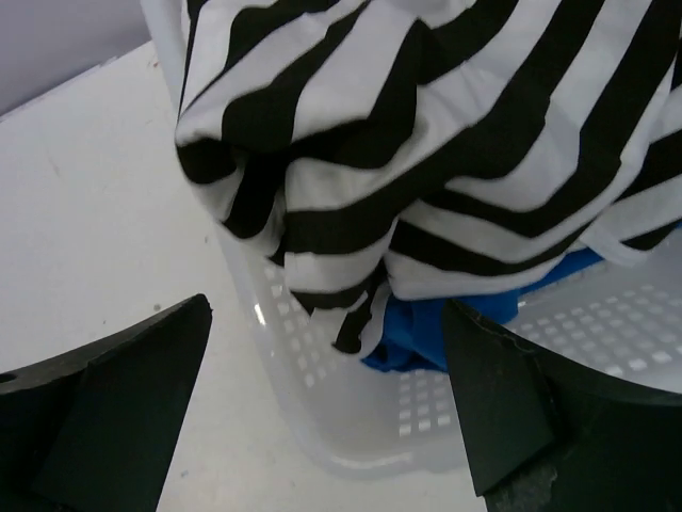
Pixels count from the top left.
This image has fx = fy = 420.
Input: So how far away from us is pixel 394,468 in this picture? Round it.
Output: Roughly 20 centimeters from the viewpoint.
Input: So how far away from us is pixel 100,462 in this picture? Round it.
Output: Roughly 8 centimeters from the viewpoint.
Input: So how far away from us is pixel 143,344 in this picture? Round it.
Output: Roughly 10 centimeters from the viewpoint.
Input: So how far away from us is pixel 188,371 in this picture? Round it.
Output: Roughly 13 centimeters from the viewpoint.
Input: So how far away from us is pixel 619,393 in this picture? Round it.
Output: Roughly 7 centimeters from the viewpoint.
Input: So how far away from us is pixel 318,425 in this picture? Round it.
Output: Roughly 22 centimeters from the viewpoint.
